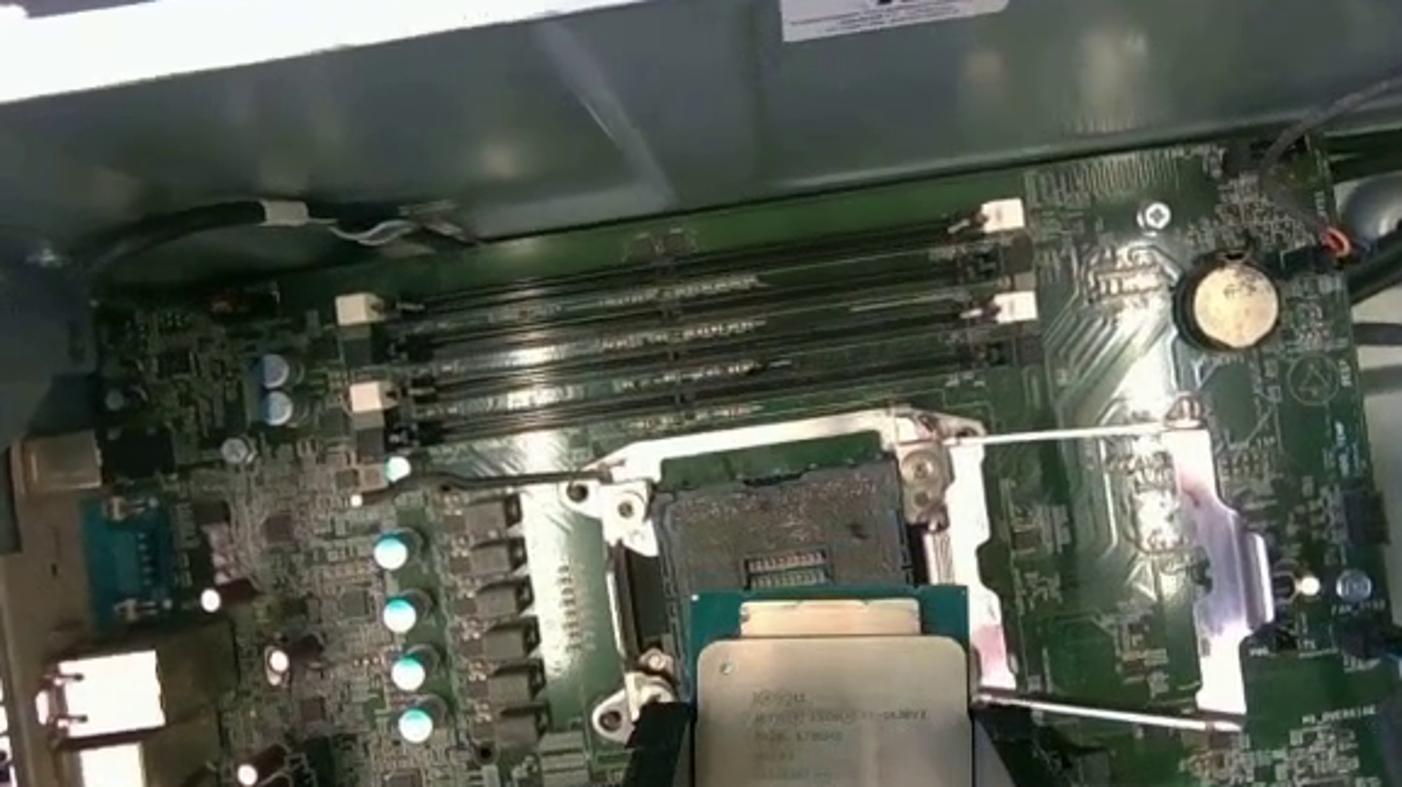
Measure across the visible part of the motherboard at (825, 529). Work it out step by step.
Real span: about 30.4 cm
Opposite edges: (82, 578), (1372, 494)
Apparent span = sqrt((1372 - 82)^2 + (578 - 494)^2) = 1293 px
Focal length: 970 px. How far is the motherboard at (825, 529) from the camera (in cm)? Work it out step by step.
Distance = focal length * real span / apparent span = 970 * 30.4 / 1293 = 22.8 cm
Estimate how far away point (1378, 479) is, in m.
0.24
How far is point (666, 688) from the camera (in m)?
0.23
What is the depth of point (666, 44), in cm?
12.5
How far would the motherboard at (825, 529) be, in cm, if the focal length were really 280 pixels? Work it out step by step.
Distance = focal length * real span / apparent span = 280 * 30.4 / 1293 = 6.6 cm
